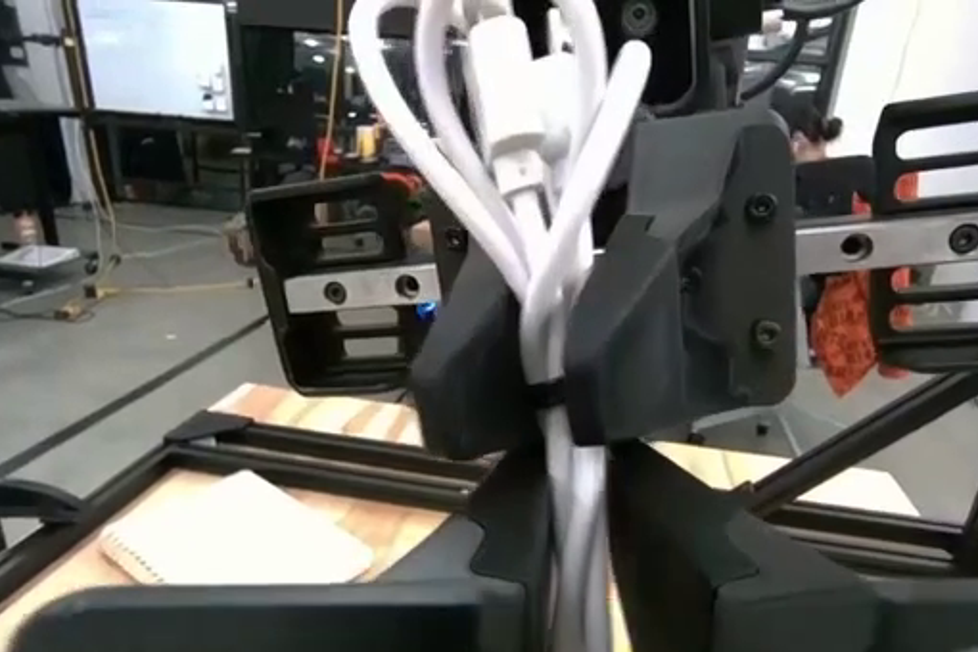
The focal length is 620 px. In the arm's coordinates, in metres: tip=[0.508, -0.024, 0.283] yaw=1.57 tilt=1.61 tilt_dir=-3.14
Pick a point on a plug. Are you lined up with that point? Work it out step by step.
Plug: pixel (518, 96)
Where the gripper would land if lowered vertically: (577, 459)
Gap right in the image ≈ -0.015 m
Gap up in the image ≈ 0.002 m
Image right, in the arm's axes = (cos(yaw), sin(yaw)) = (cos(1.57), sin(1.57)) = (0.001, 1.000)
Image up, in the arm's axes = (-sin(yaw), cos(yaw)) = (-1.000, 0.001)
Move = gap right * image right + gap up * image up = -0.015 * (0.001, 1.000) + 0.002 * (-1.000, 0.001) = (-0.002, -0.015) m
New position = tip + move = (0.508, -0.024) + (-0.002, -0.015) = (0.506, -0.039) m
Distance to move = sqrt((-0.002)^2 + (-0.015)^2) = 0.015 m
Lined up (within 0.02 m)? 0.015 < 0.02, so yes
